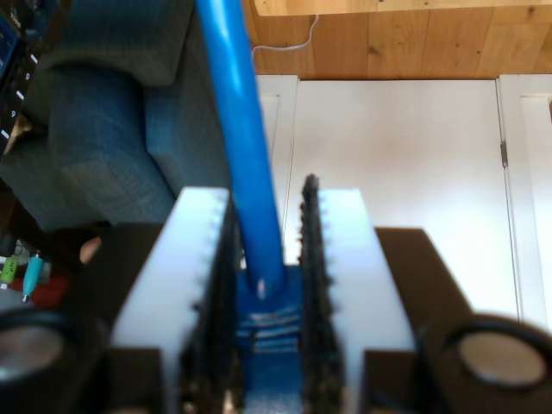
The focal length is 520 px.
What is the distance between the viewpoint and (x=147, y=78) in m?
1.227

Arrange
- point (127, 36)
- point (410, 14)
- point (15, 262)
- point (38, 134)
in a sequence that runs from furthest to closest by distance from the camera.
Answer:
point (15, 262), point (410, 14), point (38, 134), point (127, 36)

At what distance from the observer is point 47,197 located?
5.693 ft

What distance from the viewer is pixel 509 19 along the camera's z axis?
2.004 meters

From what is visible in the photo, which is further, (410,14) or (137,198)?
(410,14)

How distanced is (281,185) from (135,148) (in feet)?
3.028

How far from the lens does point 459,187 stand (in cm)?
204.0

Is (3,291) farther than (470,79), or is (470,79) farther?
(3,291)

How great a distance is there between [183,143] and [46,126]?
49.9cm

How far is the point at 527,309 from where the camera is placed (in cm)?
180.1

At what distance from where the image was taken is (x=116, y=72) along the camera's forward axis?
47.49 inches

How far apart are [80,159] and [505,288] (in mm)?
1470

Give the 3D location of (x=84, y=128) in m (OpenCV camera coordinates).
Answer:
(-0.403, -0.157, 1.077)

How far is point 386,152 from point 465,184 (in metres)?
0.326

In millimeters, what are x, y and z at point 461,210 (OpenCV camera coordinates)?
(675, 21, 1993)

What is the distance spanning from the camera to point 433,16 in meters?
2.025

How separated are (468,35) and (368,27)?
0.394 m

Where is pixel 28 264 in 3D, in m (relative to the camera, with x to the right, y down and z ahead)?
(-1.399, 0.326, 2.917)

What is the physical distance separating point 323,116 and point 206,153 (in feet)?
2.797

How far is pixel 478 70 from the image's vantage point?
223.7 centimetres

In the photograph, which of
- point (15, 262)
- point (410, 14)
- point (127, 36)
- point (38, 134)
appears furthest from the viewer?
point (15, 262)

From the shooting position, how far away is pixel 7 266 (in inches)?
109.90

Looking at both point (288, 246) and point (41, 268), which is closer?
point (288, 246)
